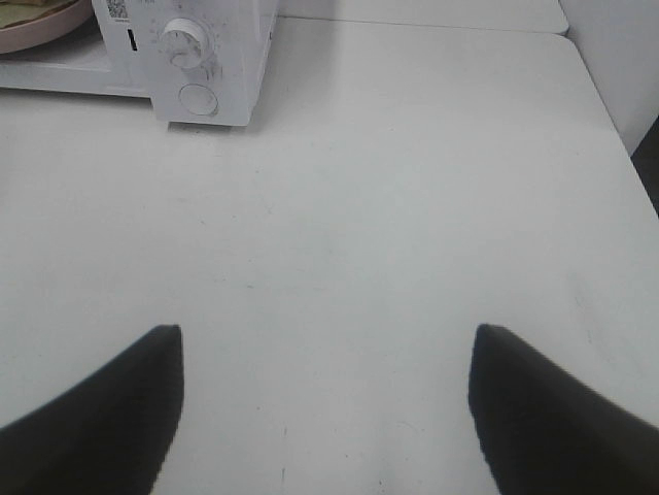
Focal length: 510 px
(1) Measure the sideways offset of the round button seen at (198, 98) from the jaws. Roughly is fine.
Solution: left: 0.12 m
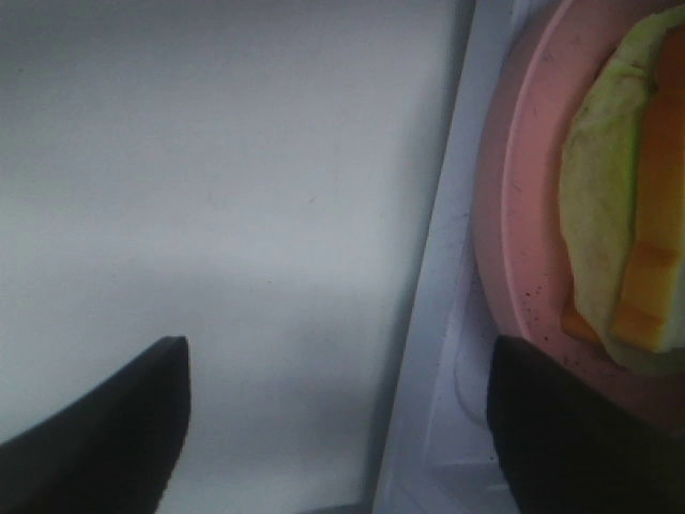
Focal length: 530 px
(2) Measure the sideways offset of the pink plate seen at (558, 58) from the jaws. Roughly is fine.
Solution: right: 0.10 m
